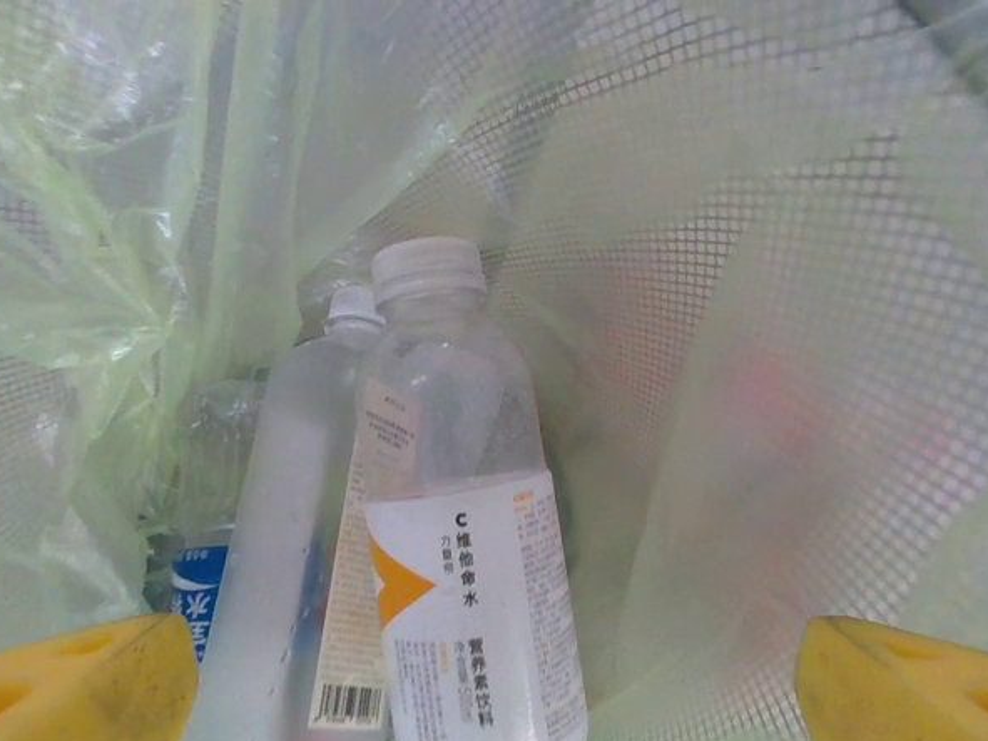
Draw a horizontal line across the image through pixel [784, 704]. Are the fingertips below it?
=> no
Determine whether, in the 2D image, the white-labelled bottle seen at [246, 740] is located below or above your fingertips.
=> below
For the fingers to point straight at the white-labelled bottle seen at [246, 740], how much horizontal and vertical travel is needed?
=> 3.3 in left, 5.3 in down
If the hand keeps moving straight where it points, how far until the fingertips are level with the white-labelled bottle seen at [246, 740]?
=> 2.6 in
